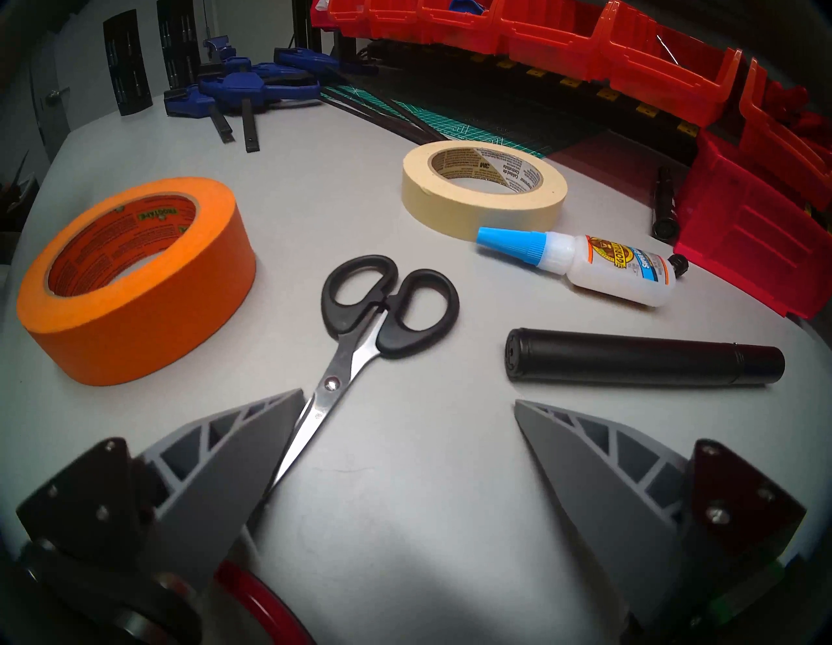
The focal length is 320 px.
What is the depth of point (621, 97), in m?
0.382
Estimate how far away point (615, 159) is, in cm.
32.7
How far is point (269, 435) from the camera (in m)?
0.090
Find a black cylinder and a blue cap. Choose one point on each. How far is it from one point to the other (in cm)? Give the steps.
Black cylinder: pixel (538, 354), depth ≈ 11.6 cm
Blue cap: pixel (524, 245), depth ≈ 16.9 cm
Offset in the image plane ≈ 5.6 cm
Depth offset = 16.9 - 11.6 = 5.3 cm
Straight-line distance = √(offset in the image plane² + depth offset²) = √(5.6² + 5.3²) = 7.7 cm
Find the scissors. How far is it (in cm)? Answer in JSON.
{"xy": [391, 339], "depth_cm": 13.3}
